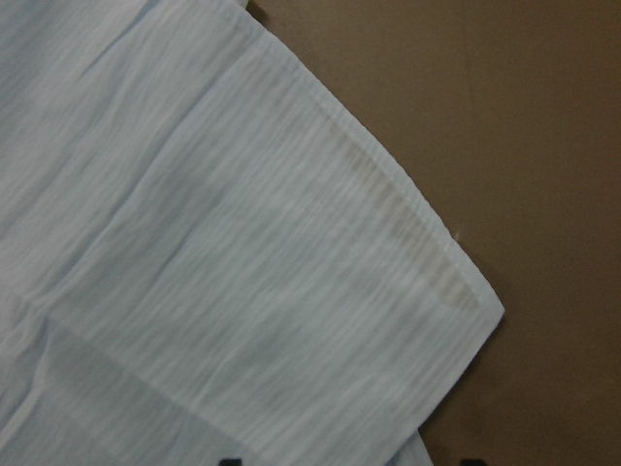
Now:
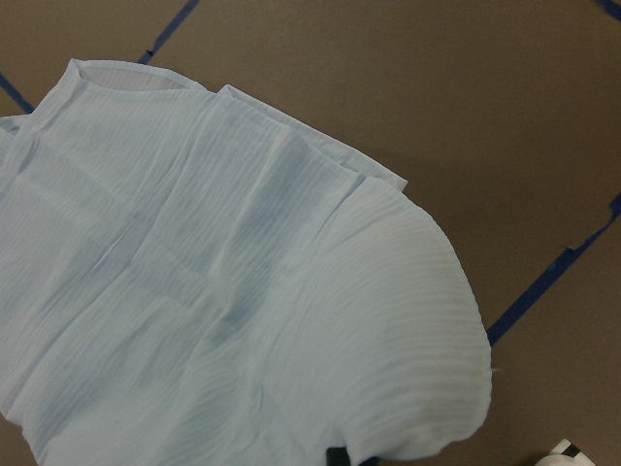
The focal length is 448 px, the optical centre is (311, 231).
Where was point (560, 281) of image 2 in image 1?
out of view
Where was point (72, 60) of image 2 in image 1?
out of view
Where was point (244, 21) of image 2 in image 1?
out of view
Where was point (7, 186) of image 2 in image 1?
out of view
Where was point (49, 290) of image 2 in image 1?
out of view
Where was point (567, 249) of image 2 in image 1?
out of view
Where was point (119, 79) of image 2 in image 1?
out of view
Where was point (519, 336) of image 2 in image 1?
out of view
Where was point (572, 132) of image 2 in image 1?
out of view
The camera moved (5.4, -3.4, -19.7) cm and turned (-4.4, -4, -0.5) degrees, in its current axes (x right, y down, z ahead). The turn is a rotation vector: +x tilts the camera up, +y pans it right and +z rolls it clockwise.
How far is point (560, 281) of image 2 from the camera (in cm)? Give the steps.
Same point in image 1: out of view, so can't triangulate
Estimated depth ≈ 32.6 cm
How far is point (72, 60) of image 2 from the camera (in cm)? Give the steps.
Same point in image 1: out of view, so can't triangulate
Estimated depth ≈ 45.3 cm
